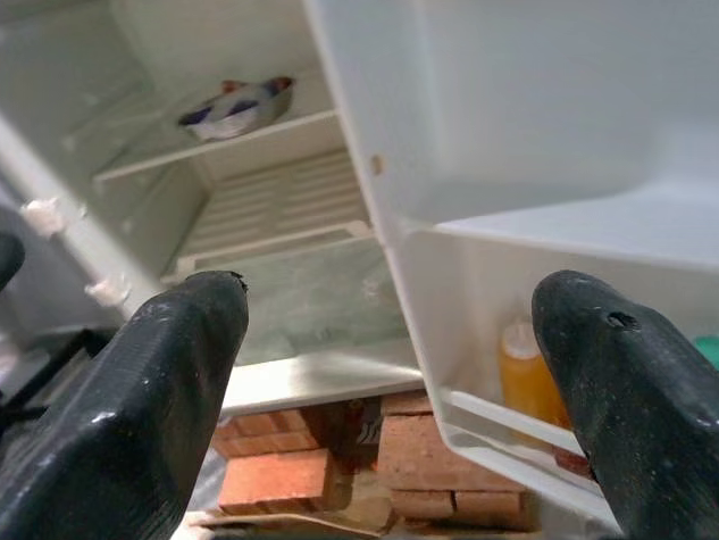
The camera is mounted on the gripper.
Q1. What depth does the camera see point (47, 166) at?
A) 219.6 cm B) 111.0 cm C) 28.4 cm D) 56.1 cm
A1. D

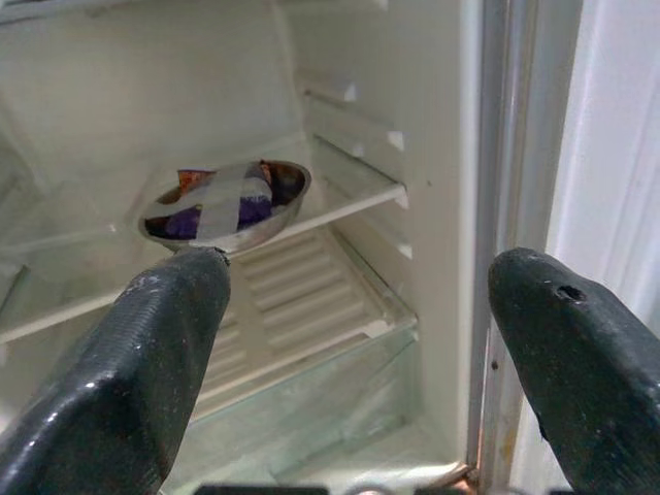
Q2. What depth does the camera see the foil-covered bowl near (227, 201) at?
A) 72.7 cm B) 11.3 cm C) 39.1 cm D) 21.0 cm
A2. C

